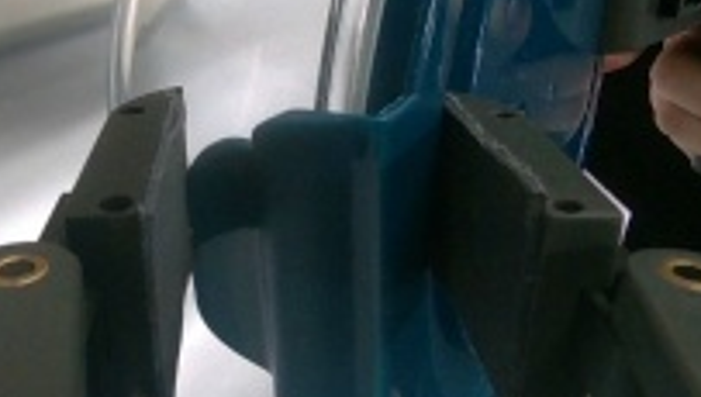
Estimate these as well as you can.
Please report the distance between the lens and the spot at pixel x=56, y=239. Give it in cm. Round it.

8 cm

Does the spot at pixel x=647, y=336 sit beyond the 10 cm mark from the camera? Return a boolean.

false

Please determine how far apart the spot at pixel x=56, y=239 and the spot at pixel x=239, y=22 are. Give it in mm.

66 mm

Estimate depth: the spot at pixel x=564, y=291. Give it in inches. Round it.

3 in

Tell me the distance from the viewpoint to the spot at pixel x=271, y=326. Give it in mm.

119 mm

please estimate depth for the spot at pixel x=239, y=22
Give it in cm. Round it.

13 cm

